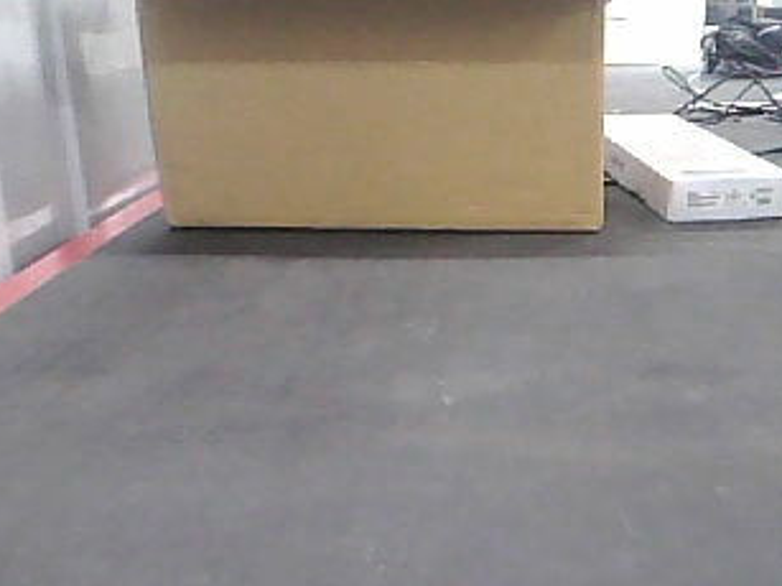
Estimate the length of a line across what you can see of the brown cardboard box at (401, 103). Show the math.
Real size ≈ 43.6 cm
Opposite edges: (151, 103), (599, 103)
Size in the image = 599 - 151 = 448 px
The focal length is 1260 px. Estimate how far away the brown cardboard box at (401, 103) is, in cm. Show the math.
Distance = focal length · real size / size in the image = 1260 · 43.6 / 448 = 122.6 cm
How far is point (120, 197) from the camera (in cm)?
148.4
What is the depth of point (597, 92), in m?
1.234
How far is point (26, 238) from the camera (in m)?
1.251
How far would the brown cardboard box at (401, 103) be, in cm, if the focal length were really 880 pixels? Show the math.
Distance = focal length · real size / size in the image = 880 · 43.6 / 448 = 85.6 cm
